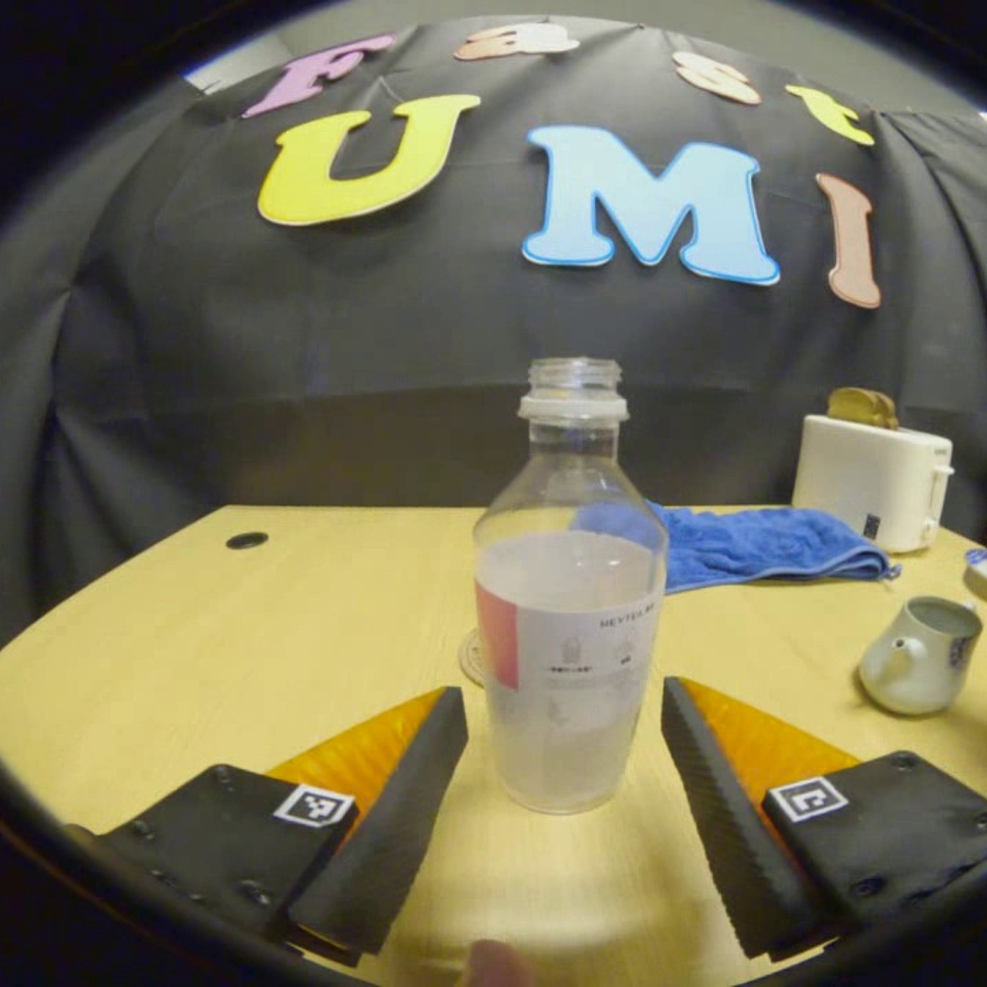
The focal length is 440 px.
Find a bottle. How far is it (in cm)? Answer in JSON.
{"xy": [570, 532], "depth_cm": 11.4}
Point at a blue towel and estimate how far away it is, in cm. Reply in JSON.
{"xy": [784, 543], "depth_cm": 43.2}
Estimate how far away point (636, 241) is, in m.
0.498
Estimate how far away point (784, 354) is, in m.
0.575
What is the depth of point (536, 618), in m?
0.113
